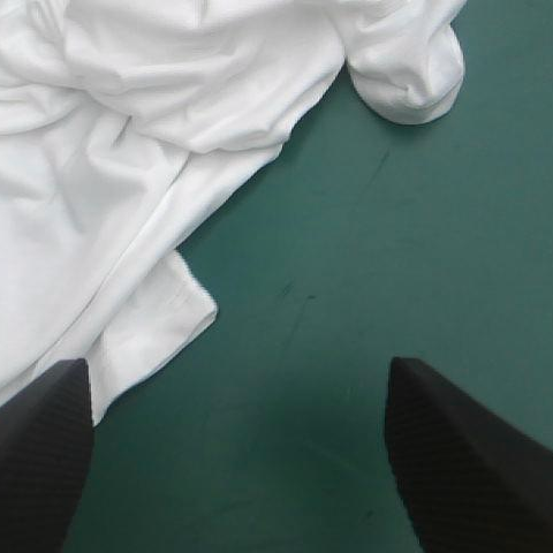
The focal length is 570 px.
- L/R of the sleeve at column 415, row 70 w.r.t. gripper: right
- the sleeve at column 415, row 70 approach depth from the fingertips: 20 centimeters
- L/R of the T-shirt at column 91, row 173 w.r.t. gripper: left
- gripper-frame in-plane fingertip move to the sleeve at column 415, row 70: right 9 centimeters, up 6 centimeters
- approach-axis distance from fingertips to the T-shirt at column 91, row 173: 21 centimeters
